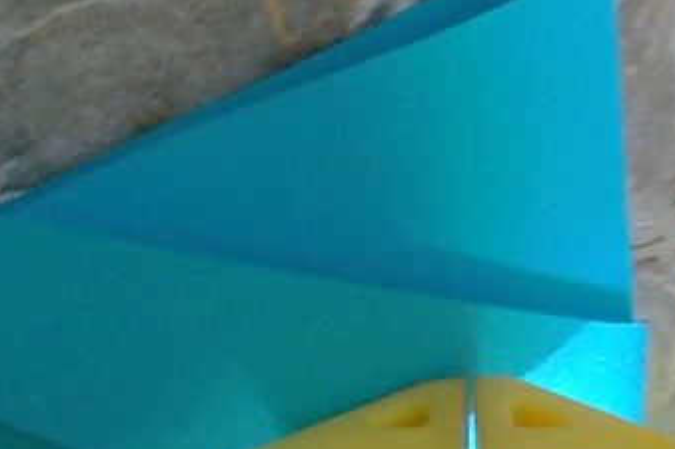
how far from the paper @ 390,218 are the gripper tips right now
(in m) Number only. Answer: 0.032
